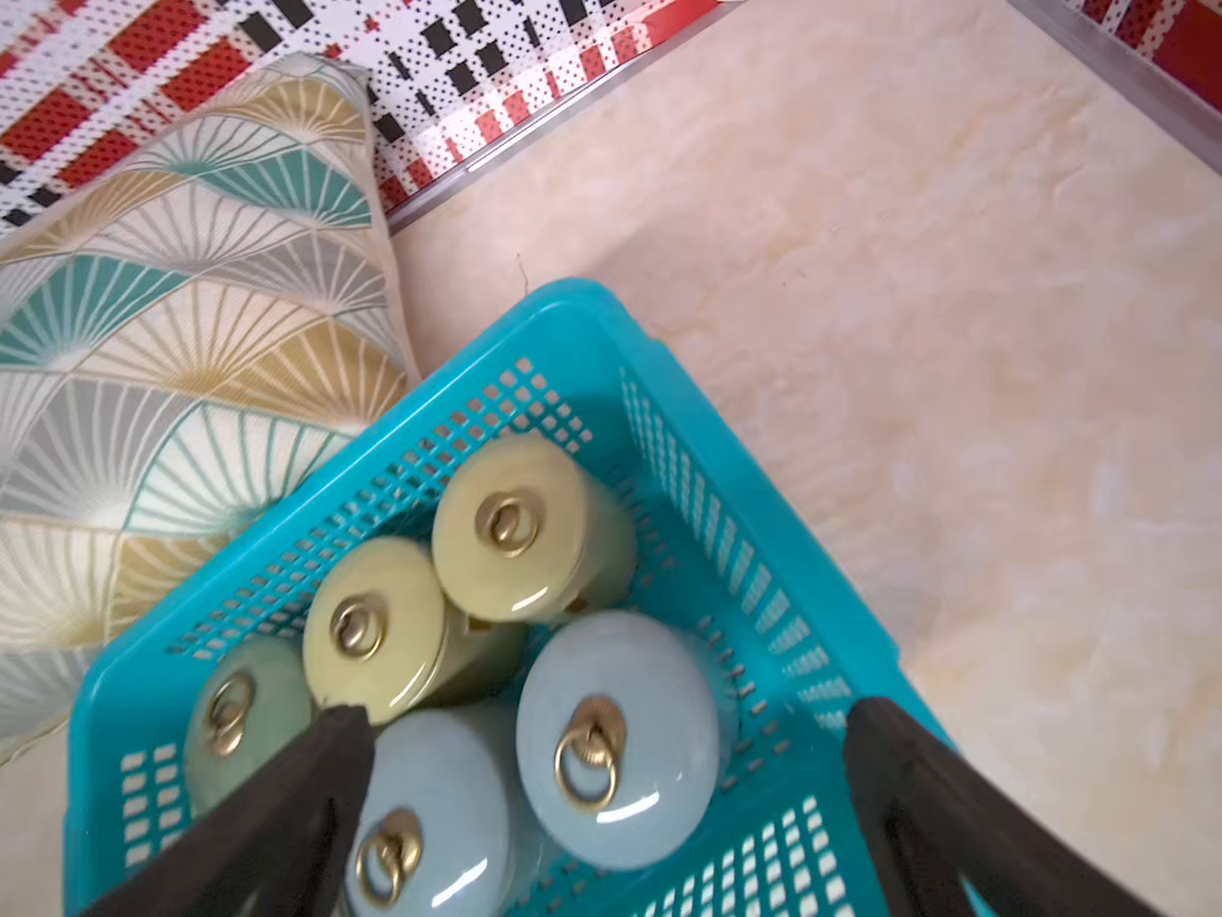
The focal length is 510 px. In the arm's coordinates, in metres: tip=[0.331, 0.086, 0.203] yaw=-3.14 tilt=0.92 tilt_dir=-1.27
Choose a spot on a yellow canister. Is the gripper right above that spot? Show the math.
Yellow canister: at (533, 539)
Going straight down, the gripper lands at: (708, 718)
Offset right in the image ~ -0.070 m
Offset up in the image ~ 0.064 m
Image right, in the arm's axes = (cos(yaw), sin(yaw)) = (cos(-3.14), sin(-3.14)) = (-1.000, -0.002)
Image up, in the arm's axes = (-sin(yaw), cos(yaw)) = (0.002, -1.000)
Move = offset right * image right + offset up * image up = -0.070 * (-1.000, -0.002) + 0.064 * (0.002, -1.000) = (0.070, -0.064) m
Goal = tip + move = (0.331, 0.086) + (0.070, -0.064) = (0.401, 0.022) m
Distance to move = sqrt(0.070**2 + (-0.064)**2) = 0.095 m
Lined up (within 0.02 m)? 0.095 >= 0.02, so no
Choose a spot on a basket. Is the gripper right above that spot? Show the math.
Basket: at (564, 371)
Going straight down, the gripper lands at: (708, 718)
Offset right in the image ~ -0.065 m
Offset up in the image ~ 0.151 m
Image right, in the arm's axes = (cos(yaw), sin(yaw)) = (cos(-3.14), sin(-3.14)) = (-1.000, -0.002)
Image up, in the arm's axes = (-sin(yaw), cos(yaw)) = (0.002, -1.000)
Move = offset right * image right + offset up * image up = -0.065 * (-1.000, -0.002) + 0.151 * (0.002, -1.000) = (0.065, -0.151) m
Goal = tip + move = (0.331, 0.086) + (0.065, -0.151) = (0.396, -0.065) m
Distance to move = sqrt(0.065**2 + (-0.151)**2) = 0.164 m
Lined up (within 0.02 m)? 0.164 >= 0.02, so no
